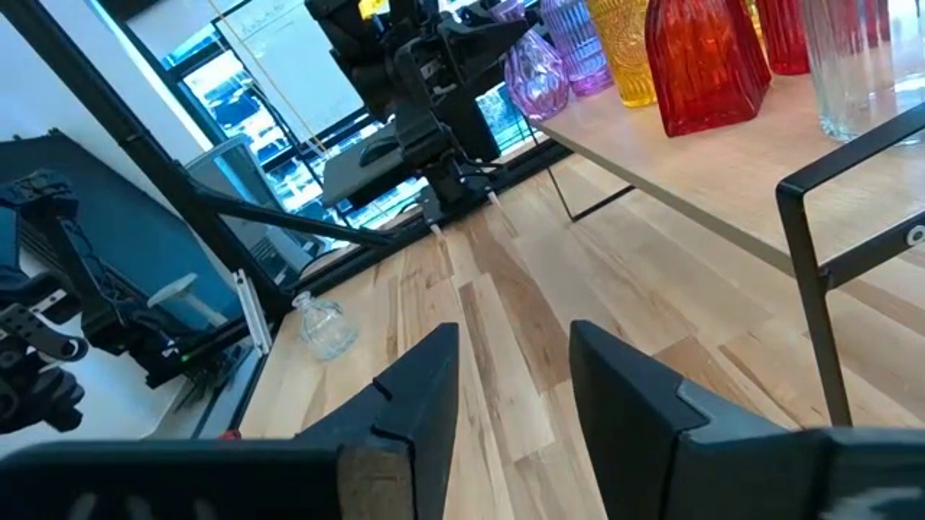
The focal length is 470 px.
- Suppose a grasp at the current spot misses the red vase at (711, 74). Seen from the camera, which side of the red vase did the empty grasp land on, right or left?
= left
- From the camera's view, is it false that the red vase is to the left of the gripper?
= yes
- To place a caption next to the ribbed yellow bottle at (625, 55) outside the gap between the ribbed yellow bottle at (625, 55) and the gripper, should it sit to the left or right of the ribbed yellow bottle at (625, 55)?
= right
